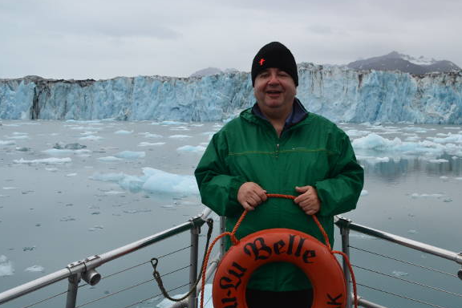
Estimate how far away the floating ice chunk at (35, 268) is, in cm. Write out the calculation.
Opposite edges: (25, 269), (44, 269)
Physical size ≈ 21.7 cm
Size in pixels = 44 - 25 = 19 px
Focal length ≈ 450 px
Distance from the camera = focal length * physical size / size in pixels = 450 * 21.7 / 19 = 513.9 cm
